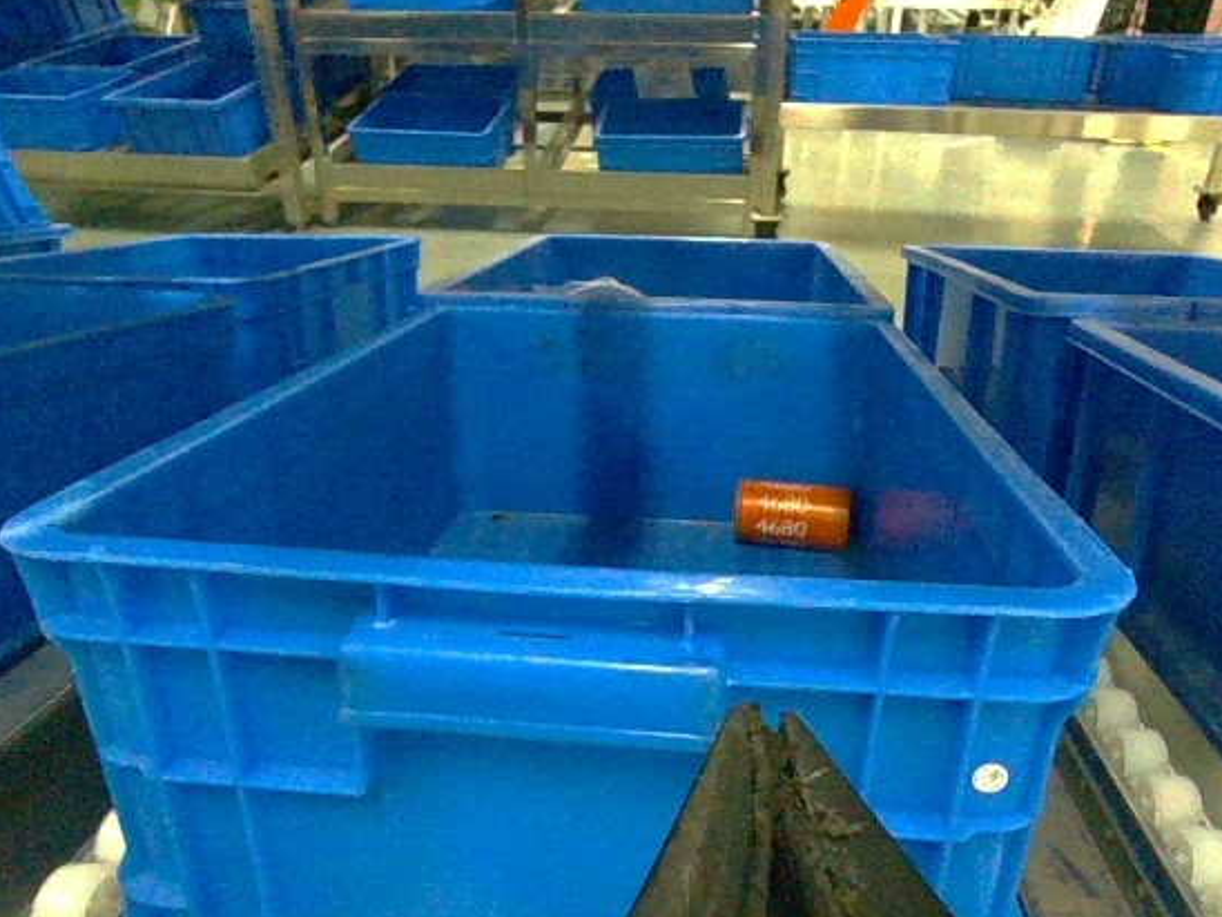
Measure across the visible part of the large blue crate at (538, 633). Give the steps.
Real size ≈ 31.0 cm
Edge pixels: (47, 630), (1104, 637)
Size in the image = √((1104 − 47)² + (637 − 630)²) = 1057 px
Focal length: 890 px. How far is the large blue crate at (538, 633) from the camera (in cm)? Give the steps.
Depth = focal length × real size / size in the image = 890 × 31.0 / 1057 = 26.1 cm
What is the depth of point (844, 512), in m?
0.637
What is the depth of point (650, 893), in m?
0.072
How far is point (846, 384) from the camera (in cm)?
64.7
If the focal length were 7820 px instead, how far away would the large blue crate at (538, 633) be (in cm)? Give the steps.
Depth = focal length × real size / size in the image = 7820 × 31.0 / 1057 = 229.3 cm
